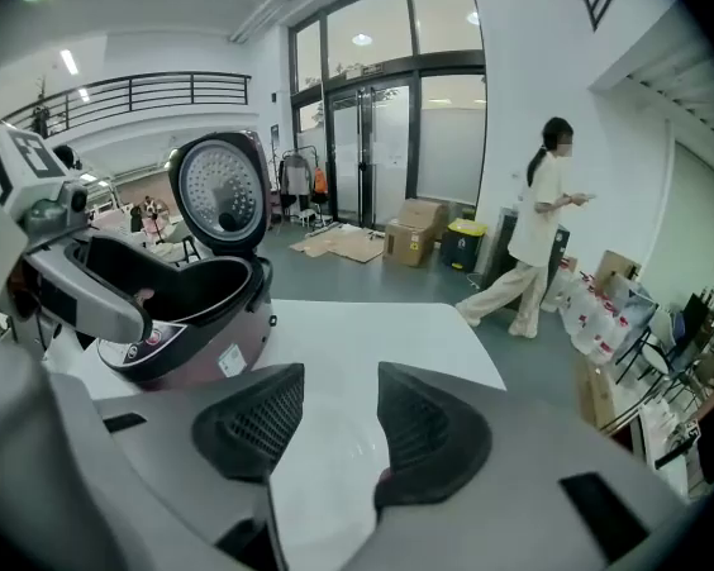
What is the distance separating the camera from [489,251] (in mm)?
1949

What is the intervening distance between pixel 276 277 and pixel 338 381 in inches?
78.52

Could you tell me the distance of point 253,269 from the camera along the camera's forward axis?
14.46 inches

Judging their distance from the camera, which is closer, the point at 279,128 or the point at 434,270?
the point at 434,270

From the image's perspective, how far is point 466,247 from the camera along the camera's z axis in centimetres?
200.3

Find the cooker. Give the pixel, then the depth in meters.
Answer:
(175, 296), 0.340 meters

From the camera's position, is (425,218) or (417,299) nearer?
(417,299)

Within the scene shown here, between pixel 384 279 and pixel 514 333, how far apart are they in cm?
135.4

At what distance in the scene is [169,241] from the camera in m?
1.556

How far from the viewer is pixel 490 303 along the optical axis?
1331mm

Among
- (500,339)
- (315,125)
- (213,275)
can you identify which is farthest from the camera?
(315,125)

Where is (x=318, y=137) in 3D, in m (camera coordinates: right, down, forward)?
(-0.694, -2.770, 2.934)

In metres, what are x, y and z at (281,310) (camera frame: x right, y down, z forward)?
(-0.219, 0.077, 0.534)

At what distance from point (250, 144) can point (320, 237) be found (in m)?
2.879

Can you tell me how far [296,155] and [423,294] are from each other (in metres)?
3.234

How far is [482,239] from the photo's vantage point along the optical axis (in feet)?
6.465

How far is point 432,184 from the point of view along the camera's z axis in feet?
7.947

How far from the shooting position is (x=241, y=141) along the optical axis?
10.14 inches
